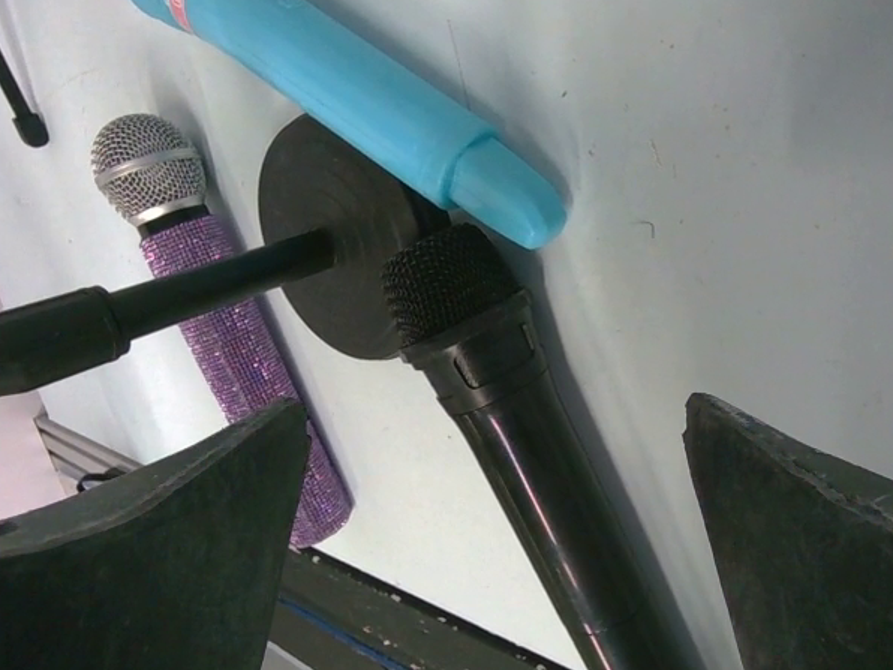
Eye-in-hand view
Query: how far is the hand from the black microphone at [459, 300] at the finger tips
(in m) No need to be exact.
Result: 0.07 m
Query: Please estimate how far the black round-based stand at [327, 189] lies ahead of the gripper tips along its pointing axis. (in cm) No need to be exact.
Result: 13 cm
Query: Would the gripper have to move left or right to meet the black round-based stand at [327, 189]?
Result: left
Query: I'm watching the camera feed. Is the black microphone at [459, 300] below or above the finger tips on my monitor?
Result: above
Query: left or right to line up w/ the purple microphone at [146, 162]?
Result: left
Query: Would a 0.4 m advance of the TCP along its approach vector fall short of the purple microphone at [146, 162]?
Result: no
